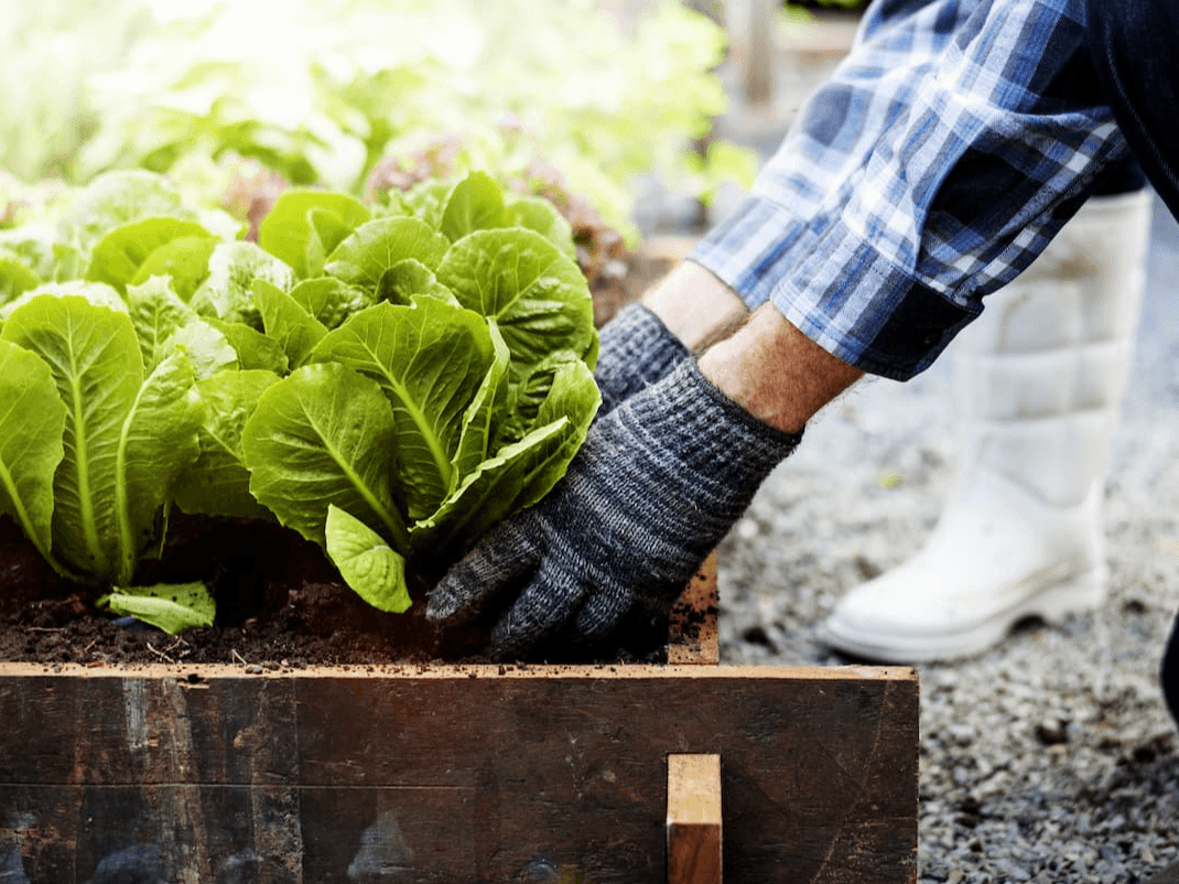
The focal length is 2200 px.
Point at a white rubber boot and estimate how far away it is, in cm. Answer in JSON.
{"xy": [1023, 452], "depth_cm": 168.4}
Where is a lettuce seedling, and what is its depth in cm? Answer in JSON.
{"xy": [420, 374], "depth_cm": 112.8}
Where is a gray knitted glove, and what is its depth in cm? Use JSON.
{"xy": [617, 519], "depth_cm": 112.6}
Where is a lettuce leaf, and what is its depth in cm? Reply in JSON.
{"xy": [108, 432], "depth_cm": 115.1}
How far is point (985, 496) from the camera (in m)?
1.71
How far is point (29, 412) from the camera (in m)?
1.12
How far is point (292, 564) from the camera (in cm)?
122.6
